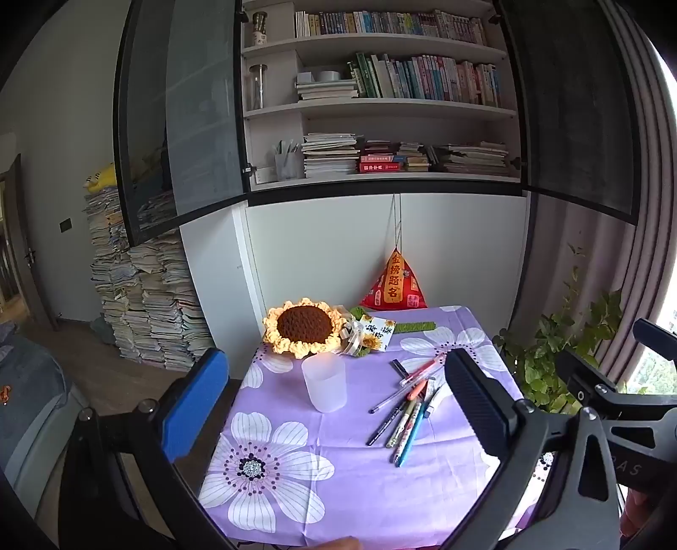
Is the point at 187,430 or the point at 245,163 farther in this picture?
the point at 245,163

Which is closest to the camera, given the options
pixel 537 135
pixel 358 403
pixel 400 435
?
pixel 400 435

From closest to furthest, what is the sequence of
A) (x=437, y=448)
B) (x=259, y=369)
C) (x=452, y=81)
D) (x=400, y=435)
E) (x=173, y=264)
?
(x=437, y=448) < (x=400, y=435) < (x=259, y=369) < (x=452, y=81) < (x=173, y=264)

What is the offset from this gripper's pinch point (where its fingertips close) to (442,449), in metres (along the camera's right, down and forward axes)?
(0.168, 0.250, 0.202)

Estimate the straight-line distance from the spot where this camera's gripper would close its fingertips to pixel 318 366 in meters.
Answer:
0.335

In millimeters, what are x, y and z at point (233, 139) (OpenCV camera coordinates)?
(-352, -451, 721)

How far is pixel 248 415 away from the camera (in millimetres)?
428

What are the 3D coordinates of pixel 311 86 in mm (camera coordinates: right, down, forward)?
(-95, -626, 689)

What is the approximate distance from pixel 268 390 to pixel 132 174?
0.510 m

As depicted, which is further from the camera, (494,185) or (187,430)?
(494,185)

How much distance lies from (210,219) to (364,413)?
29.07 inches

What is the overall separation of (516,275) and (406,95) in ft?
2.774

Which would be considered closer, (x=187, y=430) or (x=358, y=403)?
(x=187, y=430)

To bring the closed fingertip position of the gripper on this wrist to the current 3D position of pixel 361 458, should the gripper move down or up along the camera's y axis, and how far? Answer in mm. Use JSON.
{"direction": "down", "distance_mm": 257}

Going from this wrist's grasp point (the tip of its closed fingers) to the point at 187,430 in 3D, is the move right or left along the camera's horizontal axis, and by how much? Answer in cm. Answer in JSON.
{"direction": "left", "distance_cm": 5.4}

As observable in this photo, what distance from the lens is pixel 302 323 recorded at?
589mm

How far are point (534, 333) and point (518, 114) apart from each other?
0.884 m

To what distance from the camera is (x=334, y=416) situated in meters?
0.428

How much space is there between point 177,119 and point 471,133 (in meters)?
1.155

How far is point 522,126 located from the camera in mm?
666

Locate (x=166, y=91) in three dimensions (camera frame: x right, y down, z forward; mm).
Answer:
(-396, -421, 376)

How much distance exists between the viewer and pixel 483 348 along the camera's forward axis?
54.3cm

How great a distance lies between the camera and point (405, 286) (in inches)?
30.55

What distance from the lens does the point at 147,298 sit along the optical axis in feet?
3.406

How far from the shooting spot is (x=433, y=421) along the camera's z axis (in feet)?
1.277

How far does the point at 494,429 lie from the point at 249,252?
914 mm

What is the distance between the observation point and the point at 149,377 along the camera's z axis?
1125 mm
